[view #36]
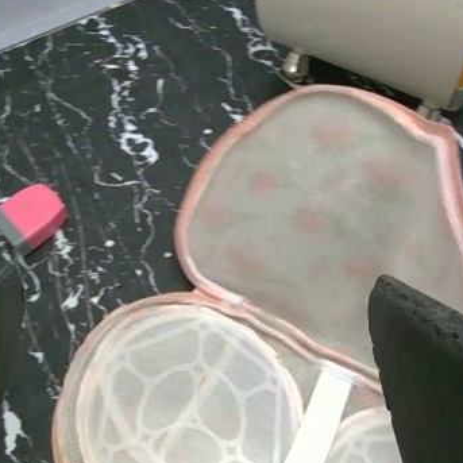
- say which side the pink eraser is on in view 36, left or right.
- Left.
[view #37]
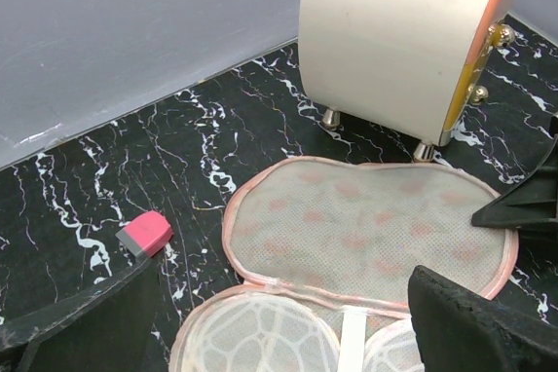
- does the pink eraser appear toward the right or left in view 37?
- Left.
